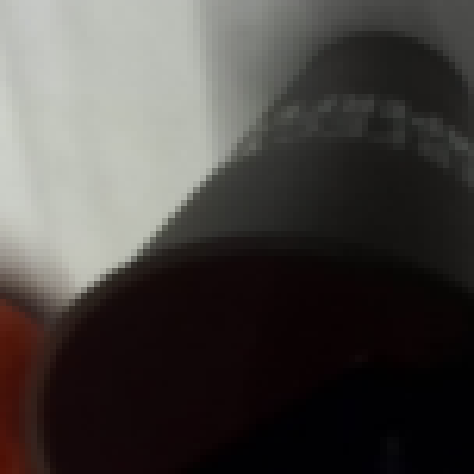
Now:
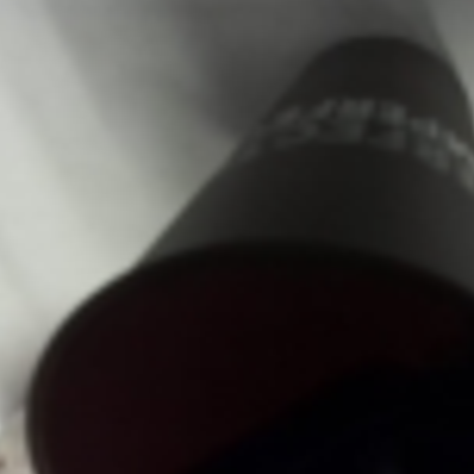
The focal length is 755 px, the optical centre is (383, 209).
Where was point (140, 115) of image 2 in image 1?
[87, 41]
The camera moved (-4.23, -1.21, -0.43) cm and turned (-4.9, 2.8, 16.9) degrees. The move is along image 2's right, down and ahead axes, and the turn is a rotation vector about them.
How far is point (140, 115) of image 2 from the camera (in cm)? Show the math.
Same point in image 1: (87, 41)
Lens distortion: small
With the camera's turn undone = (87, 41) rotated by (4.9, -2.8, -16.9) degrees = (-9, 72)
Disparity in x = -9 - 140 = -149 px
Pixels from centre = -9 - 383 = -392 px
Depth = (focal length * move right - pixels from centre * move ahead) / disparity = (755 * (-4.23) - (-392) * (-0.43)) / (-149) = (-3193.65 - 168.56) / (-149) = -3362.21 / (-149) = 22.6 cm
